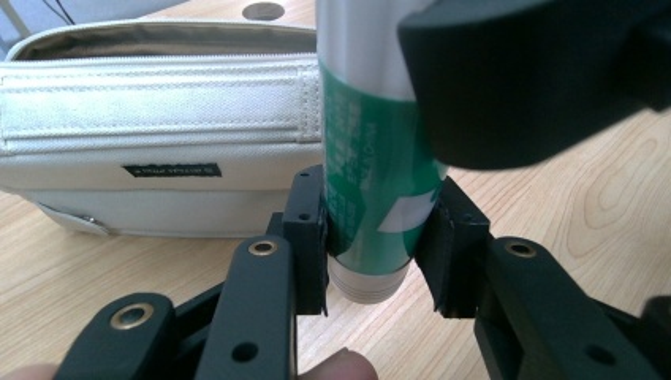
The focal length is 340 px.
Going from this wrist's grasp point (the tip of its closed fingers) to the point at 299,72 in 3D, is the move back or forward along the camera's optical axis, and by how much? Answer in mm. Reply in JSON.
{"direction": "forward", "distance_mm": 24}

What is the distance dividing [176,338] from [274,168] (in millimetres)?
94

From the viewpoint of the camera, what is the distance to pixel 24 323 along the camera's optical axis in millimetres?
179

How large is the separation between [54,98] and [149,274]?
109 millimetres

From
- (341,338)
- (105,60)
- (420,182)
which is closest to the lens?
(420,182)

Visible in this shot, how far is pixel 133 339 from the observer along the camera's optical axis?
52 mm

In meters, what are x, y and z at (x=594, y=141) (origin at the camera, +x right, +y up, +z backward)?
(0.210, 0.040, -0.277)

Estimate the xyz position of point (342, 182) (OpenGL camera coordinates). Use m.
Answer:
(0.001, 0.001, -0.068)

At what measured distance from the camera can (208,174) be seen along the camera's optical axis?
0.150m

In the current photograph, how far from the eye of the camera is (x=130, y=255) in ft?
0.672

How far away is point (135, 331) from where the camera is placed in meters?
0.054

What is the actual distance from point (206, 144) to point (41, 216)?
166 millimetres

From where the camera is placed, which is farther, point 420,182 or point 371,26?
point 420,182

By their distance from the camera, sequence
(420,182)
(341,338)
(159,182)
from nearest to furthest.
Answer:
(420,182)
(159,182)
(341,338)

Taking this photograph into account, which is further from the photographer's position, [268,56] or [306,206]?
[268,56]

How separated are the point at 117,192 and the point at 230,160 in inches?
2.80

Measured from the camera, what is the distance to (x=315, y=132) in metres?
0.138

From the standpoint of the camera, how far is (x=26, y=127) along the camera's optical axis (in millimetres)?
128

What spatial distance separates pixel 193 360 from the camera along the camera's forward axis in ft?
0.202

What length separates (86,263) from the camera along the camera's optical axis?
7.90 inches

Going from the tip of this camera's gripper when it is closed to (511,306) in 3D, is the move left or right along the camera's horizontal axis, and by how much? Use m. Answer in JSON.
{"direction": "right", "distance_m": 0.021}

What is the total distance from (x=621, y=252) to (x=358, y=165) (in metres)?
0.238

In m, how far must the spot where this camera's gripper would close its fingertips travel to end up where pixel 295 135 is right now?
0.044

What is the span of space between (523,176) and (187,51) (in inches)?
9.26

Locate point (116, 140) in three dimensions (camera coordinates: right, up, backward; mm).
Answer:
(-84, 19, -131)

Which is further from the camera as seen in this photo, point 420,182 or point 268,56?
point 268,56

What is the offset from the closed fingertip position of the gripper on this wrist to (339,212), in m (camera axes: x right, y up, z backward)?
(-0.009, -0.003, 0.035)
